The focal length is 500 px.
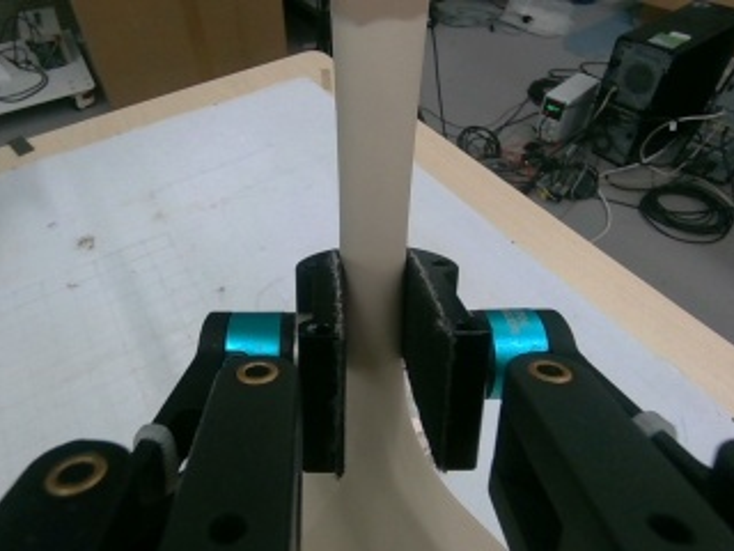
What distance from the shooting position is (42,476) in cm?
5.0

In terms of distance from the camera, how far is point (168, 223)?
1.557 feet

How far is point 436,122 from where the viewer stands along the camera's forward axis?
5.883 feet

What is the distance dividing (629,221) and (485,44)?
1.16 meters

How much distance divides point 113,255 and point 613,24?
2559mm

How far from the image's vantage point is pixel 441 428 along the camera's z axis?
8.2 cm

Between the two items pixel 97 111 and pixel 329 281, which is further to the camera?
pixel 97 111

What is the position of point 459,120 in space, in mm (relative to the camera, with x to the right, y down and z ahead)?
(325, -550, 1806)

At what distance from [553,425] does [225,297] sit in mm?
381

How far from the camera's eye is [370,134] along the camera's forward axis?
0.09m

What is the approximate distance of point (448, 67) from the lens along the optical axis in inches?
81.47

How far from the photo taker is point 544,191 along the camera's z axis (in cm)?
150.6

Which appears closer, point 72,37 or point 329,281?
point 329,281

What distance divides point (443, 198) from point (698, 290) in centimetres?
108.2

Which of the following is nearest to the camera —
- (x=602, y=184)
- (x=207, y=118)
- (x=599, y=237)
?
(x=207, y=118)

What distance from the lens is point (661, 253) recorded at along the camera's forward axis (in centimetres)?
137.4

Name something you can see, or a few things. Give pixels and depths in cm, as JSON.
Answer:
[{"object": "beige handle", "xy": [375, 173], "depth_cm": 9.2}]

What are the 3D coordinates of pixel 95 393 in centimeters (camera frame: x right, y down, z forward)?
(-20.0, 8.7, 34.9)
